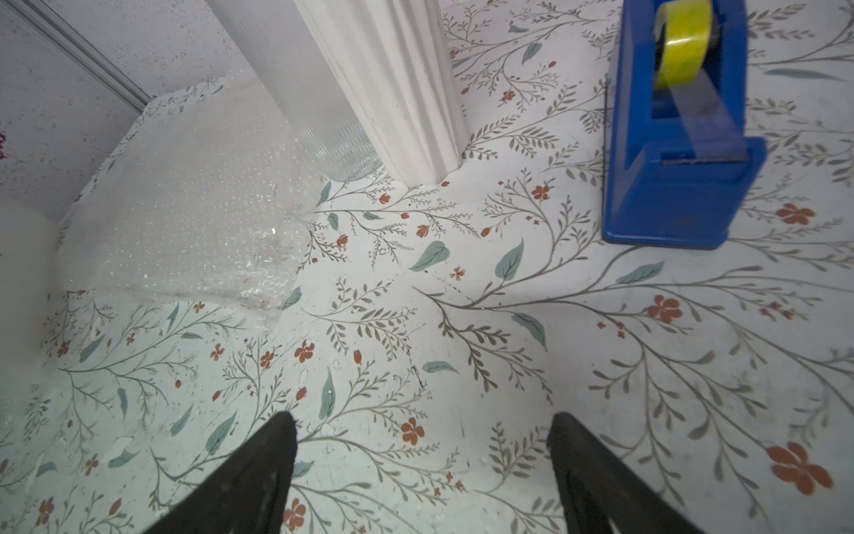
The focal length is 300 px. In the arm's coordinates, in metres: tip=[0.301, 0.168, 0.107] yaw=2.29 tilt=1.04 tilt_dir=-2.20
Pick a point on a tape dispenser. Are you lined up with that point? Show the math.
Tape dispenser: at (683, 162)
Where the gripper would land if lowered vertically: (481, 441)
Gap right in the picture ~ 0.116 m
Gap up in the picture ~ 0.106 m
Picture right, in the arm's axes = (cos(yaw), sin(yaw)) = (cos(2.29), sin(2.29)) = (-0.659, 0.752)
Picture up, in the arm's axes = (-sin(yaw), cos(yaw)) = (-0.752, -0.659)
Move = gap right * picture right + gap up * picture up = 0.116 * (-0.659, 0.752) + 0.106 * (-0.752, -0.659) = (-0.156, 0.017) m
Target = tip + move = (0.301, 0.168) + (-0.156, 0.017) = (0.145, 0.185) m
Distance to move = sqrt((-0.156)**2 + 0.017**2) = 0.157 m
Lined up (within 0.02 m)? 0.157 >= 0.02, so no
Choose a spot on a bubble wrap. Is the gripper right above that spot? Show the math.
Bubble wrap: at (188, 225)
Where the gripper would land if lowered vertically: (481, 441)
Gap right in the picture ~ -0.339 m
Gap up in the picture ~ 0.216 m
Picture right, in the arm's axes = (cos(yaw), sin(yaw)) = (cos(2.29), sin(2.29)) = (-0.659, 0.752)
Picture up, in the arm's axes = (-sin(yaw), cos(yaw)) = (-0.752, -0.659)
Move = gap right * picture right + gap up * picture up = -0.339 * (-0.659, 0.752) + 0.216 * (-0.752, -0.659) = (0.061, -0.397) m
Target = tip + move = (0.301, 0.168) + (0.061, -0.397) = (0.362, -0.229) m
Distance to move = sqrt(0.061**2 + (-0.397)**2) = 0.402 m
Lined up (within 0.02 m)? 0.402 >= 0.02, so no
